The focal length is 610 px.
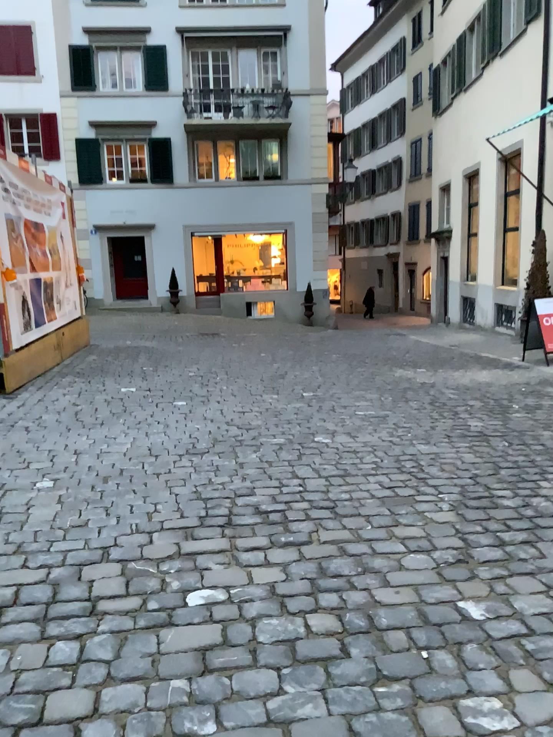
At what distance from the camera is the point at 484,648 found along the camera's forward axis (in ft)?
6.72

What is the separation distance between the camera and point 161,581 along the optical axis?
246 cm

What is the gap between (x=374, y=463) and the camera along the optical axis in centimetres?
398

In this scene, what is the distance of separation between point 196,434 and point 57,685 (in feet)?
9.02

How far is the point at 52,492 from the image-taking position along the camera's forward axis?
3.43 m

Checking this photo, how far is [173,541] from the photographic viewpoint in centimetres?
283

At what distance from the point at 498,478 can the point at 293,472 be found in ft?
4.06

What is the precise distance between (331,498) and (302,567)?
2.72 feet

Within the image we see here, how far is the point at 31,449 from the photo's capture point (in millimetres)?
4266

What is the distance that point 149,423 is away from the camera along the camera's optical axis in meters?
4.89

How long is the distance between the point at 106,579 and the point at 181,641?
1.82ft

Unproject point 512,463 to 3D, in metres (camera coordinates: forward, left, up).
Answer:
(3.95, -1.54, -0.67)

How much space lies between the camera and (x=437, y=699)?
71.3 inches

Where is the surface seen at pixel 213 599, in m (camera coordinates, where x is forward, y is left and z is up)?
(2.34, 0.24, -0.91)

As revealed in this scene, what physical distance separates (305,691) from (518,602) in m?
0.96

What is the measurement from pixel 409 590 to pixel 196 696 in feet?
3.15

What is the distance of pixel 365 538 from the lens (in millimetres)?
2865

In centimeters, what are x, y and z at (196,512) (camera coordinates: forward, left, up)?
(316, 41, -79)
